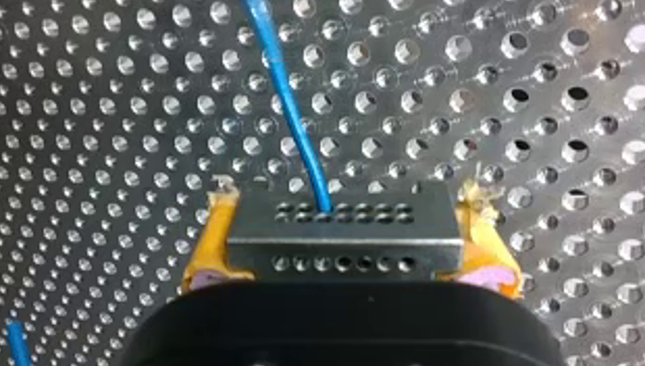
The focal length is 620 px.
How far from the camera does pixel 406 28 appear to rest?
0.230m

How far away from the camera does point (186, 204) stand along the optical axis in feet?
1.061

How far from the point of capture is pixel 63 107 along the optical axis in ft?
1.075

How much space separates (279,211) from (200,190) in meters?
0.196

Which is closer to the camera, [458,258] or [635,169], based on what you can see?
[458,258]

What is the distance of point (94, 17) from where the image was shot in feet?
0.954

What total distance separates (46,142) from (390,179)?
0.199 m

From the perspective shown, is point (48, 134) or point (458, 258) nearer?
point (458, 258)

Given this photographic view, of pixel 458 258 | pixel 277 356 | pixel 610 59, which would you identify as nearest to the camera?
pixel 277 356

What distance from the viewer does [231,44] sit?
26.6 cm

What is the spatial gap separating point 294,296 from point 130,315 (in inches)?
13.07

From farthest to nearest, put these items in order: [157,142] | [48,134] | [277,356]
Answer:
[48,134], [157,142], [277,356]

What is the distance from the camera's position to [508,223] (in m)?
0.249

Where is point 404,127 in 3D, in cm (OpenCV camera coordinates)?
(3.3, -2.2, 24.9)

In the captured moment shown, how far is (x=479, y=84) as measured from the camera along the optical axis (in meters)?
0.228

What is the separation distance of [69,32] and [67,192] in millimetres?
101

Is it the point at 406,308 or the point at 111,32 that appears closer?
the point at 406,308

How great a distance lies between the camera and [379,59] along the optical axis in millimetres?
240

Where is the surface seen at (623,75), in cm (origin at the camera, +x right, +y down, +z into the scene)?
(10.0, -3.6, 20.6)

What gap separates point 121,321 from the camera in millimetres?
396

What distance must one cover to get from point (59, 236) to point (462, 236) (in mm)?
319

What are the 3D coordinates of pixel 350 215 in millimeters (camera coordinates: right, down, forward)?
(6, 6, 122)

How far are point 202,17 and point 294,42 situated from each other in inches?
1.71
